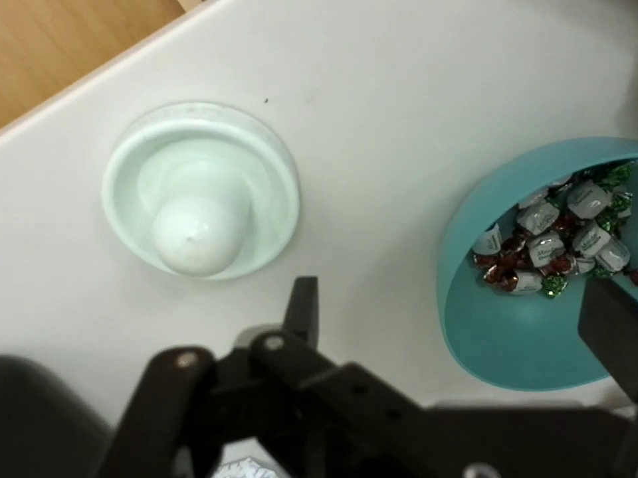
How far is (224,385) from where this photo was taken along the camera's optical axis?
11.2 centimetres

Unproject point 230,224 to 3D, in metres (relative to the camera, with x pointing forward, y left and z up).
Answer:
(0.236, 0.042, 0.007)

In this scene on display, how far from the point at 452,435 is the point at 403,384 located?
1.115 feet

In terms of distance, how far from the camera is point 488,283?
34.5 cm

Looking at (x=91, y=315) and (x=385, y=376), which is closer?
(x=91, y=315)

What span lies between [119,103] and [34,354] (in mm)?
193

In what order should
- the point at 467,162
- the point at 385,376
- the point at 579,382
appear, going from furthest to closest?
the point at 385,376, the point at 579,382, the point at 467,162

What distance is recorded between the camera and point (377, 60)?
0.249m

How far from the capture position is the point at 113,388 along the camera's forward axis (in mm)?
367

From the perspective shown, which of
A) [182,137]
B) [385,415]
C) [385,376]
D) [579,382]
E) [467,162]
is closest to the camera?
[385,415]

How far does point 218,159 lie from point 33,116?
0.091 metres

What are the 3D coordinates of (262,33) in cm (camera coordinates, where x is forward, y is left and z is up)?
(23.7, 2.7, 9.9)

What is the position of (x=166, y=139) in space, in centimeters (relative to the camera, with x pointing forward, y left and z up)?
(25.3, 7.6, 5.0)

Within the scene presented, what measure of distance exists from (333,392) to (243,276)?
0.236 meters

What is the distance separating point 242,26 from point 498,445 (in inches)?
8.49

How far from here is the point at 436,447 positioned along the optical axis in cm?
7.3

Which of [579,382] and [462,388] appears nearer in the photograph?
[579,382]

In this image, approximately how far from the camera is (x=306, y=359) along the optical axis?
0.109m

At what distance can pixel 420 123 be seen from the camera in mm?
272

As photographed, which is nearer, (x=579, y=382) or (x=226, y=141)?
(x=226, y=141)

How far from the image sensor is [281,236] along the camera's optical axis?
28.2 cm

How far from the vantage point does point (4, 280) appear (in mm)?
307

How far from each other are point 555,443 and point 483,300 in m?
0.275
